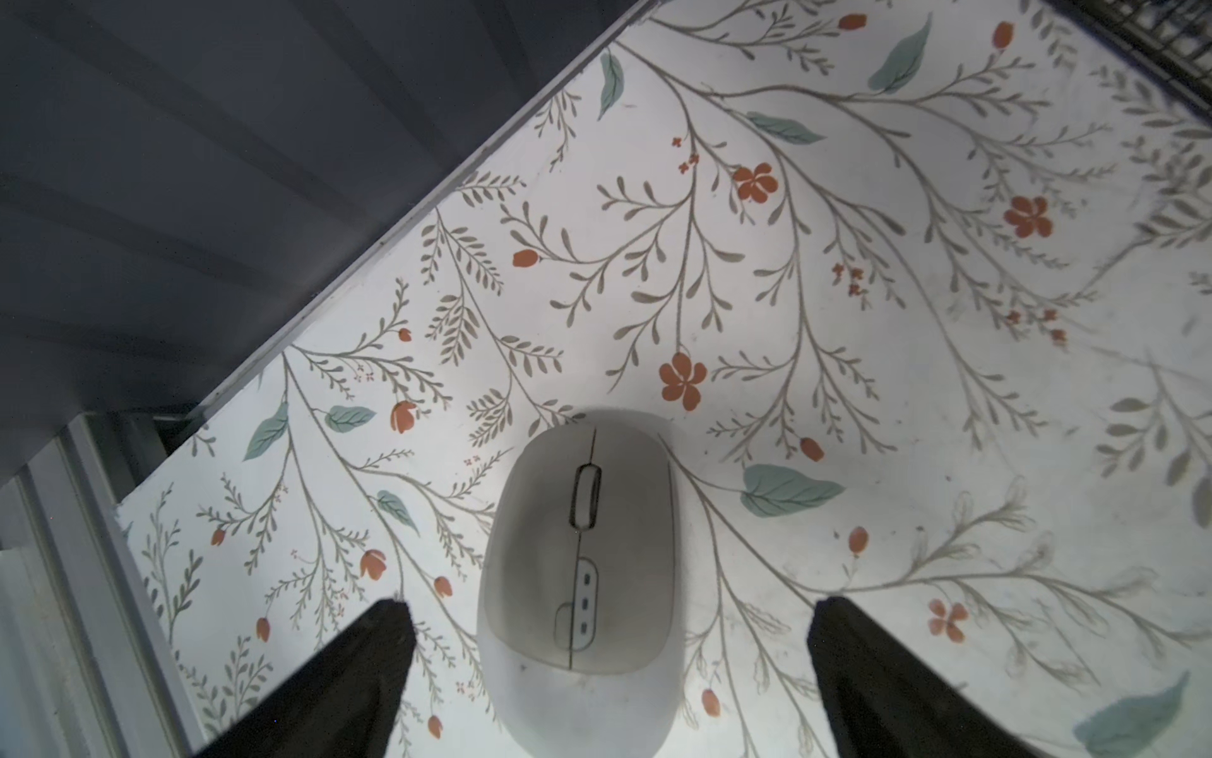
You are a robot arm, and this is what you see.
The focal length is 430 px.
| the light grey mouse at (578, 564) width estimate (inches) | 2 |
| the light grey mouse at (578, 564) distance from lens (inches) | 5 |
